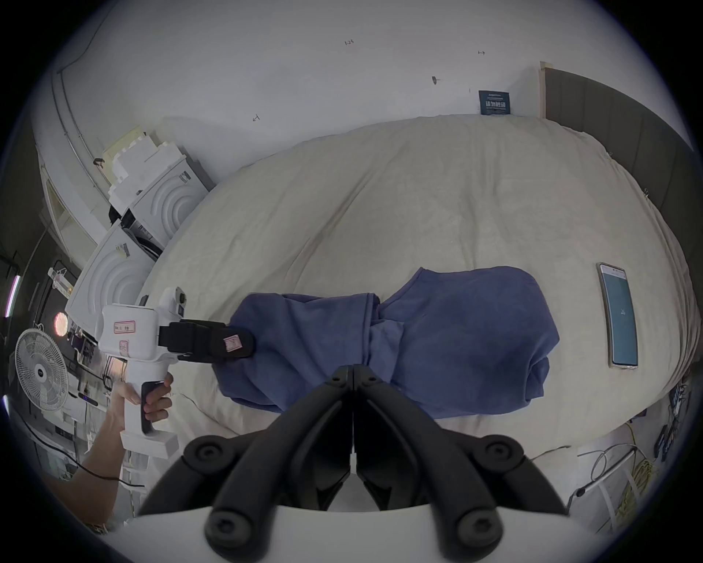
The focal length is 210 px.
Q: Can you tell how far the spot at pixel (322,331) is from the camera?
A: 218 mm
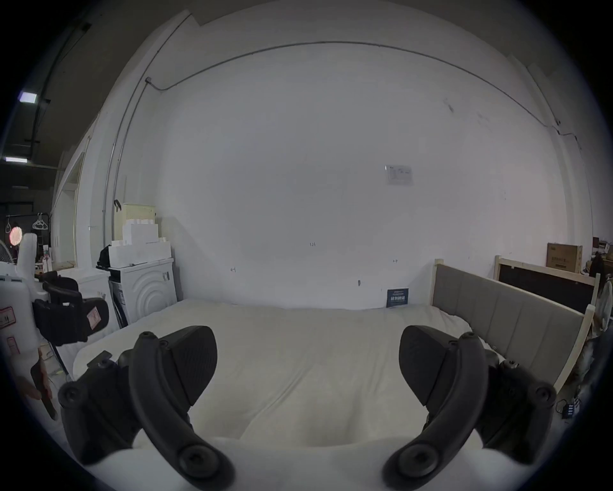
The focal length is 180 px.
Q: Can you tell how far the spot at pixel (318,331) is from the camera?
A: 910 mm
